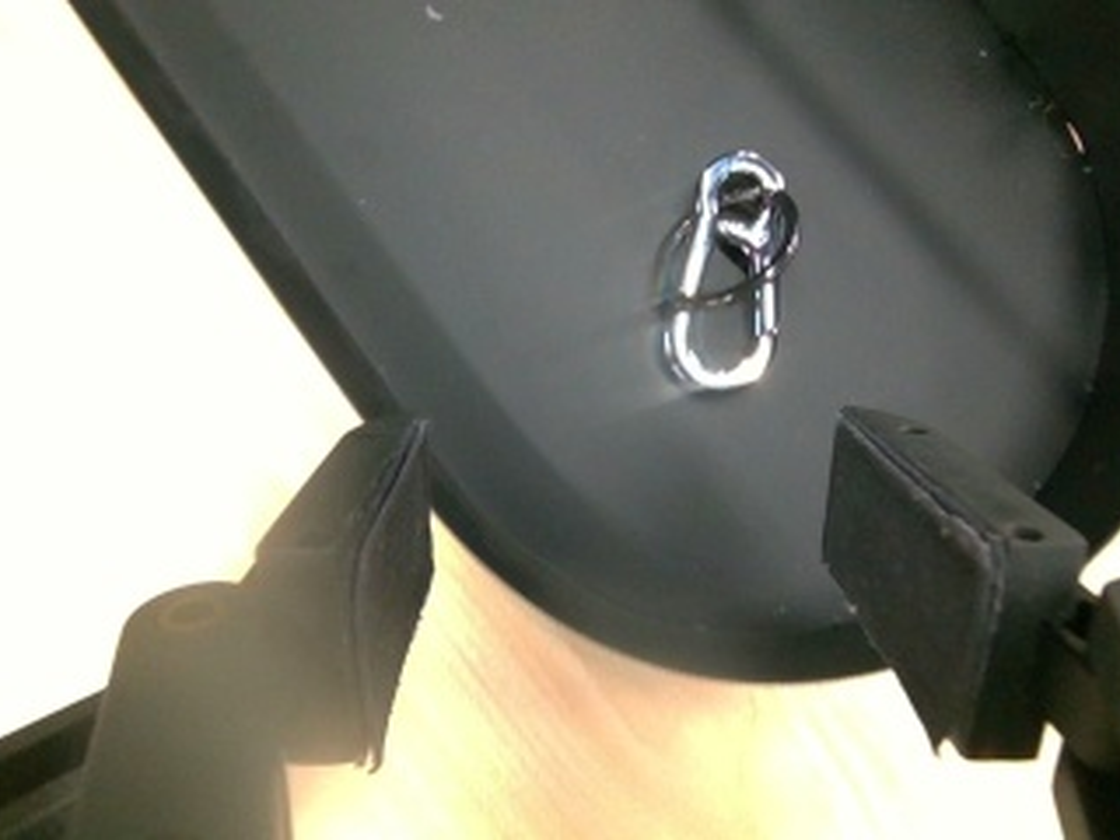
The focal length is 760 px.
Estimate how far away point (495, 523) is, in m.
0.163
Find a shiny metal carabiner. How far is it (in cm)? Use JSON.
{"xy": [740, 218], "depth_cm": 16.3}
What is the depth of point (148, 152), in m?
0.170
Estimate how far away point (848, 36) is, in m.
0.163
